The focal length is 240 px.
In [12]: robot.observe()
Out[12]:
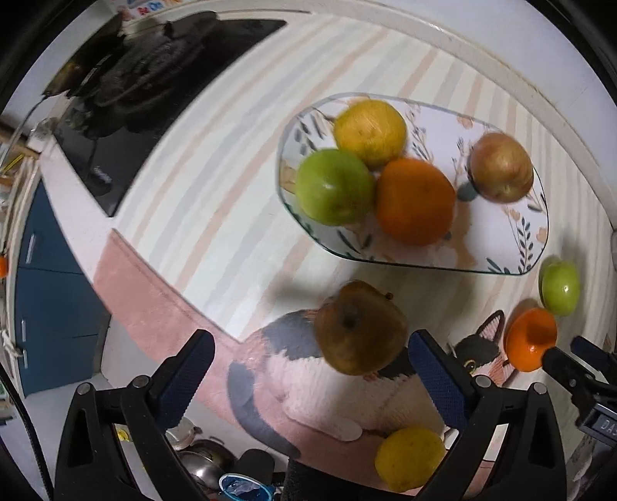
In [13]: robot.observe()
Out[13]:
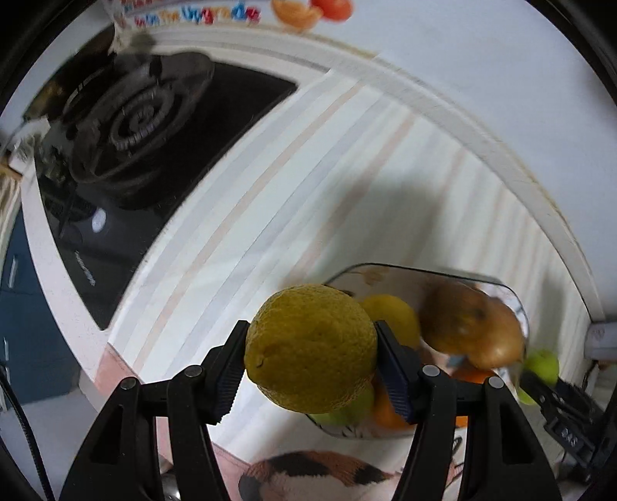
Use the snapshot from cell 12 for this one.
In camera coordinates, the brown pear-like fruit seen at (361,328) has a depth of 0.126 m.
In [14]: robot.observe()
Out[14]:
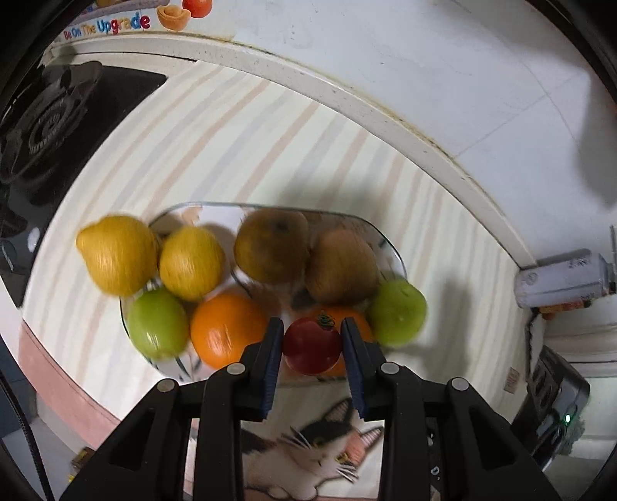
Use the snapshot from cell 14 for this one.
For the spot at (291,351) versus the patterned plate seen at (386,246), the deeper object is the patterned plate seen at (386,246).
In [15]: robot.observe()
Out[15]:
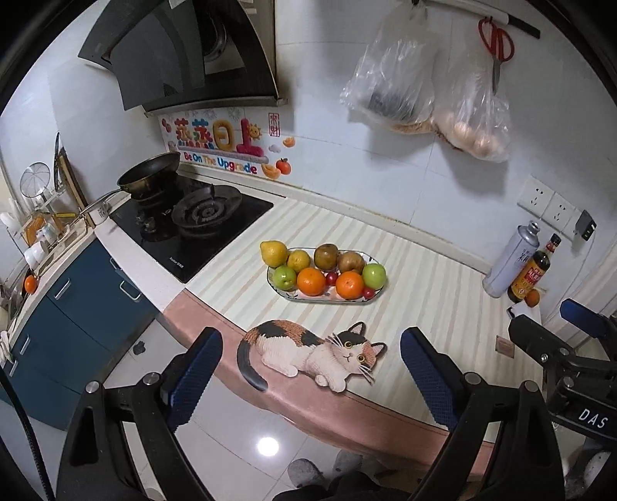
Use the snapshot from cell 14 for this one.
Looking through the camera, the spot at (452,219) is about 0.313 m away.
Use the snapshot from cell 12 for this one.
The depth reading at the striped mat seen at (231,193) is 0.207 m.
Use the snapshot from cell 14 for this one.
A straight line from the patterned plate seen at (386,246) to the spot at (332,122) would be 0.186 m long.
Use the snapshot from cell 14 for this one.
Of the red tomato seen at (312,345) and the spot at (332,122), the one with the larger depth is the spot at (332,122).
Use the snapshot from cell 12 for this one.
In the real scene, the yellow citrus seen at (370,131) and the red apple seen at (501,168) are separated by 0.112 m, point to point.
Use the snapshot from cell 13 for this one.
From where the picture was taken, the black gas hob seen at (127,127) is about 0.222 m away.
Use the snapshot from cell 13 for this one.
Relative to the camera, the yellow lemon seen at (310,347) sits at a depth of 0.081 m.
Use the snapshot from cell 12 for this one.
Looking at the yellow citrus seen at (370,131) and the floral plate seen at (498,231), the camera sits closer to the yellow citrus.
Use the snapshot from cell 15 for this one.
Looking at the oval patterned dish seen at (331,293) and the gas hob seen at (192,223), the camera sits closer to the oval patterned dish.
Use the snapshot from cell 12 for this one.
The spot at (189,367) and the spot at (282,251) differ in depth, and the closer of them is the spot at (189,367).
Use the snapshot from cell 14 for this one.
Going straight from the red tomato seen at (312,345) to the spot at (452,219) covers 0.316 m.
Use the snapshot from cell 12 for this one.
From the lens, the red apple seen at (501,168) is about 0.131 m away.
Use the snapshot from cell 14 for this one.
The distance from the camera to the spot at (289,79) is 0.260 m.
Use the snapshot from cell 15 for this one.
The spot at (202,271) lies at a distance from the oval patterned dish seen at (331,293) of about 0.345 m.
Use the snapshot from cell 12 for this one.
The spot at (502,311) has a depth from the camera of 0.174 m.
